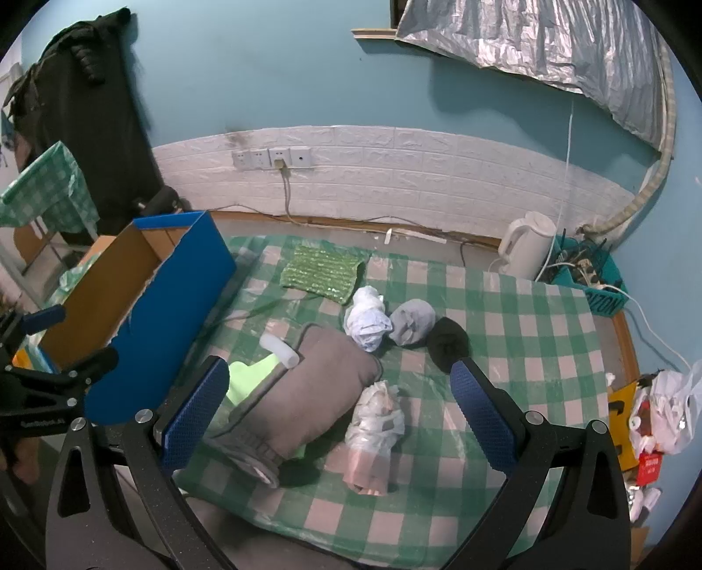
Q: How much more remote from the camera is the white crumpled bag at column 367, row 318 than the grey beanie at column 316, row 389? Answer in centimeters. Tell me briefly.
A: 4.7 cm farther.
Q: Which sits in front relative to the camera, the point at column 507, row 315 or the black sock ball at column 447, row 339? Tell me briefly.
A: Looks like the black sock ball at column 447, row 339.
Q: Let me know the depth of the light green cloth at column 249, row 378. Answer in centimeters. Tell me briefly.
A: About 30.1 cm from the camera.
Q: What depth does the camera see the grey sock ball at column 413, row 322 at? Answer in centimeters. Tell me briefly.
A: Close to 29.6 cm.
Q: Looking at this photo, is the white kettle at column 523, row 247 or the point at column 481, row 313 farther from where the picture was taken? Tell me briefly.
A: The white kettle at column 523, row 247 is the more distant one.
